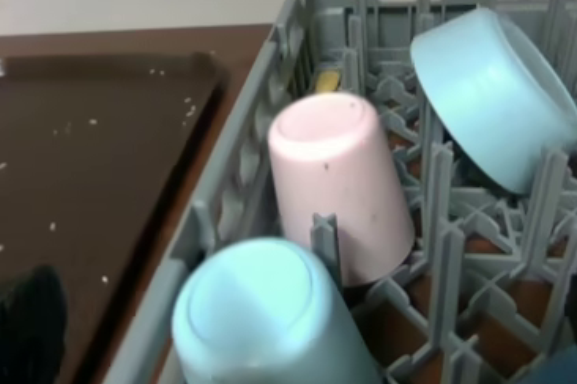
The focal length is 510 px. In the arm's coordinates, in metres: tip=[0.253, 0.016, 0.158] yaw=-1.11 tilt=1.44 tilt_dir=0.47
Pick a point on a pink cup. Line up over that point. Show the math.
Pink cup: at (331, 159)
Spot straight below the gripper: below the picture
Offset right in the picture ≈ 0.004 m
Offset up in the picture ≈ 0.130 m
Picture right, in the arm's axes = (cos(yaw), sin(yaw)) = (cos(-1.11), sin(-1.11)) = (0.445, -0.896)
Picture up, in the arm's axes = (-sin(yaw), cos(yaw)) = (0.896, 0.445)
Move = offset right × picture right + offset up × picture up = 0.004 × (0.445, -0.896) + 0.130 × (0.896, 0.445) = (0.118, 0.054) m
Target = tip + move = (0.253, 0.016) + (0.118, 0.054) = (0.371, 0.070) m
Distance to move = √(0.118² + 0.054²) = 0.130 m
Lined up before the move (within 0.02 m)? 0.130 ≥ 0.02, so no
